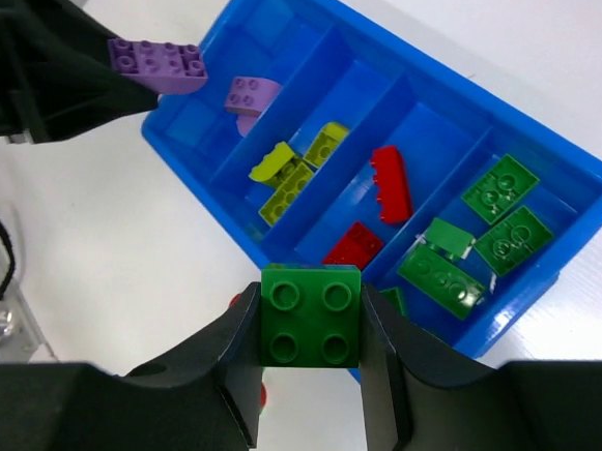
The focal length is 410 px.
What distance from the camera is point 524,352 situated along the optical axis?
295 millimetres

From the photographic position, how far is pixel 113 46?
284 millimetres

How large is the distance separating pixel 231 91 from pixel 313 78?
0.262 feet

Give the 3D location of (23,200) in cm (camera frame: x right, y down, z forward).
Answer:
(-40.6, -3.7, 60.9)

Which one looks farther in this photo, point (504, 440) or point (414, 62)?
point (414, 62)

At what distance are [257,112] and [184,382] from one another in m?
0.344

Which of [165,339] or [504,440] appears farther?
[165,339]

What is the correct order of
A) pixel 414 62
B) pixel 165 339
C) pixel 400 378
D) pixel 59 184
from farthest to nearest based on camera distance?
1. pixel 59 184
2. pixel 165 339
3. pixel 414 62
4. pixel 400 378

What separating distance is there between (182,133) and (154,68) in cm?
13.8

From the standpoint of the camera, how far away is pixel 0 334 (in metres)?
0.550

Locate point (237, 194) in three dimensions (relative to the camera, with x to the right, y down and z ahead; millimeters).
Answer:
(-63, -30, 410)

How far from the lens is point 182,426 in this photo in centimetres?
5.2

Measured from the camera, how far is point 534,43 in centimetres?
32.8

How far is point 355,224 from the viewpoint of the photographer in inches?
13.64

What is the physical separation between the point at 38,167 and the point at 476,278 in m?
0.610

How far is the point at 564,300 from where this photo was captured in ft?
0.949

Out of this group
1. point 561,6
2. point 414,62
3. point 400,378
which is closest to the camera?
point 400,378

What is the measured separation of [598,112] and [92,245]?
55.2 cm

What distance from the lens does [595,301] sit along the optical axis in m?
0.280

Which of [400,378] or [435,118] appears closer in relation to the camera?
[400,378]

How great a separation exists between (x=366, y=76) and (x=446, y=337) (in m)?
0.247

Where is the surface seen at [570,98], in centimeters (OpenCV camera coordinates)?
(21.1, -10.0, 30.9)

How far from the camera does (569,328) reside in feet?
0.933
